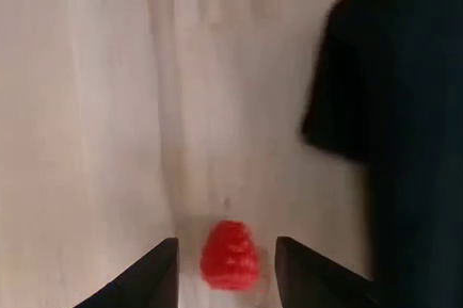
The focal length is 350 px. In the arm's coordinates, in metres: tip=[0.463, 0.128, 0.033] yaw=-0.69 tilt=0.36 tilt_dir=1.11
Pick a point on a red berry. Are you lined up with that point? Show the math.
Red berry: pixel (230, 256)
Going straight down, the gripper lands at: (231, 238)
Gap right in the picture ≈ -0.001 m
Gap up in the picture ≈ -0.006 m
Picture right, in the arm's axes = (cos(yaw), sin(yaw)) = (cos(-0.69), sin(-0.69)) = (0.771, -0.637)
Picture up, in the arm's axes = (-sin(yaw), cos(yaw)) = (0.637, 0.771)
Move = gap right × picture right + gap up × picture up = -0.001 × (0.771, -0.637) + (-0.006) × (0.637, 0.771) = (-0.005, -0.004) m
New position = tip + move = (0.463, 0.128) + (-0.005, -0.004) = (0.458, 0.124) m
Distance to move = √((-0.005)² + (-0.004)²) = 0.006 m
Lined up (within 0.02 m)? 0.006 < 0.02, so yes
